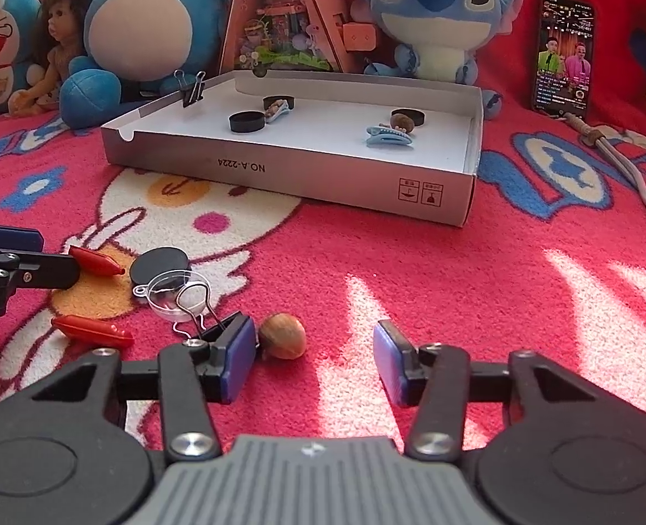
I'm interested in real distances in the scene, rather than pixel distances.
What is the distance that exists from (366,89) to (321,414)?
0.372 m

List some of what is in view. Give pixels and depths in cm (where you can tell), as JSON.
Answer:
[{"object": "clear plastic dish", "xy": [171, 289]}, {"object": "black binder clip", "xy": [193, 89], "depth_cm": 40.0}, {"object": "phone", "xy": [564, 57], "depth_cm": 40.7}, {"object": "brown nut", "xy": [281, 344], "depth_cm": 16.7}, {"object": "light blue hair clip", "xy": [388, 134], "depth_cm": 33.1}, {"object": "box", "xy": [296, 182], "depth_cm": 26.4}]

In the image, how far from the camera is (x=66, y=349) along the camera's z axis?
0.167 meters

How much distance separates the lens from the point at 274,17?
43.7cm

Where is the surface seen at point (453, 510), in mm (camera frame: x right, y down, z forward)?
(17, 32, 45)

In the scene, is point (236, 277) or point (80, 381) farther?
point (236, 277)

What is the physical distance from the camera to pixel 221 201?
0.889ft

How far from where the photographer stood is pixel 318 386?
0.531ft

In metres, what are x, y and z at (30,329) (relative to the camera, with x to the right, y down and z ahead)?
(-0.151, 0.038, 0.175)

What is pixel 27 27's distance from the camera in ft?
1.549

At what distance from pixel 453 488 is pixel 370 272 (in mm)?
167

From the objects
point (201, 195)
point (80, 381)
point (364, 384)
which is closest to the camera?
point (80, 381)

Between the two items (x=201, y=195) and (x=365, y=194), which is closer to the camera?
(x=365, y=194)

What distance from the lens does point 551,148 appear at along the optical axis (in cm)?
33.7

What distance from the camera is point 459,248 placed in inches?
8.93

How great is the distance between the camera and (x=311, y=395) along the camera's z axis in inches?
6.24

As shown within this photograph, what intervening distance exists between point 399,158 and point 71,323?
26.0 centimetres
